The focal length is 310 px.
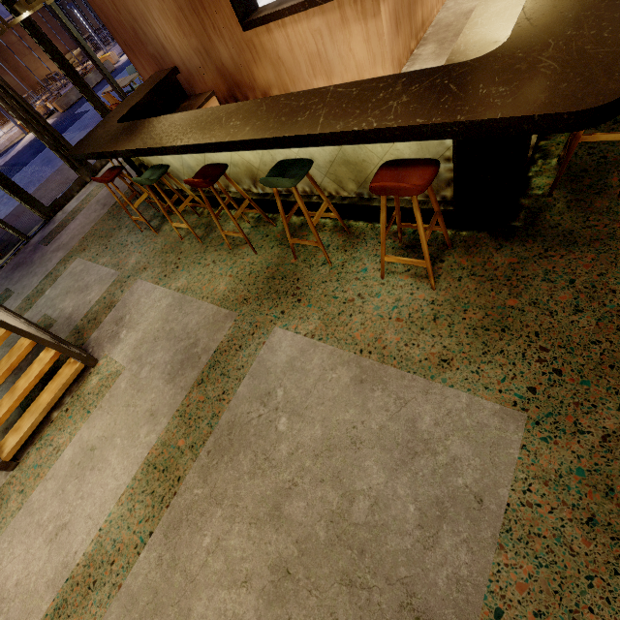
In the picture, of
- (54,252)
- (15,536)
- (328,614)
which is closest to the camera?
(328,614)

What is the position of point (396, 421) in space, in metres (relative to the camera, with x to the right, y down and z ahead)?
(0.59, 0.76, 2.09)

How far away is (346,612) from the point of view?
1.68m

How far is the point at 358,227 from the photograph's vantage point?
320 centimetres

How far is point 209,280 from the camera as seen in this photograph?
12.0 feet

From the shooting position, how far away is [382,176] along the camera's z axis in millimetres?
2068

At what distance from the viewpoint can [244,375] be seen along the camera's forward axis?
2.75 meters

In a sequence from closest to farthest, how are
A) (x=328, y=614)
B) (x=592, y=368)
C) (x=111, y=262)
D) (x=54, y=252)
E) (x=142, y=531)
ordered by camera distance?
(x=328, y=614), (x=592, y=368), (x=142, y=531), (x=111, y=262), (x=54, y=252)

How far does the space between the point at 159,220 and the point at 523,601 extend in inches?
221

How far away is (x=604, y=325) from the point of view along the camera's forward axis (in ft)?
6.37

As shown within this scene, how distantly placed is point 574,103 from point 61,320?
5.72 m

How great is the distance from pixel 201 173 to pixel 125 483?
2.92m

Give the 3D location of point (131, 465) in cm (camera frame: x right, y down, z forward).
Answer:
(-155, 135, 269)

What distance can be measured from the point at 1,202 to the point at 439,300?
50.0 ft

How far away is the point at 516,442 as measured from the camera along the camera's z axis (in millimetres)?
1798

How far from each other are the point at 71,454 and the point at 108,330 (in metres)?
1.44

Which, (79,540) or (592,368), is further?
(79,540)

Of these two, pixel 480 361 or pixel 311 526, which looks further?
pixel 480 361

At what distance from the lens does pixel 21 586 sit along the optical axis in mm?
2469

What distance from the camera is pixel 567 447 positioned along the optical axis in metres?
1.71

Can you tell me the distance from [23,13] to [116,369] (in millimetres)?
3951

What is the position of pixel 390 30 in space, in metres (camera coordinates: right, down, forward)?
(1.07, -3.70, 4.10)

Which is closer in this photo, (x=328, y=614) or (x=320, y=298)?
(x=328, y=614)
